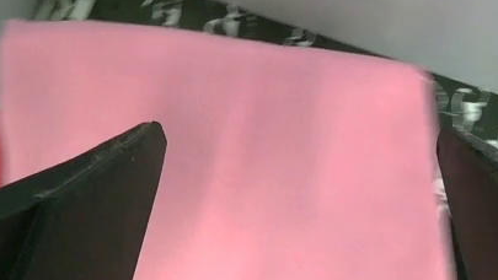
[request] How far left or right of the fingertips is the pink fabric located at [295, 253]? Tell me briefly.
[reply] 0.004 metres left, approximately.
[request] Tell me how much farther the gripper must advance to line up with the pink fabric. Answer in a sentence.
[reply] It's 0.011 metres.
